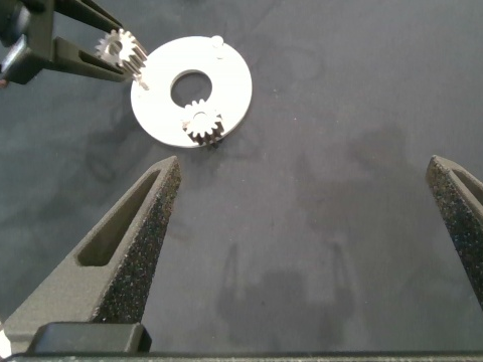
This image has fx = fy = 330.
<question>Is the gear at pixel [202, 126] less wide than 6 centimetres?</question>
<answer>Yes.</answer>
<question>Determine whether the white disc is down or up from the gear in the image.</question>
<answer>up</answer>
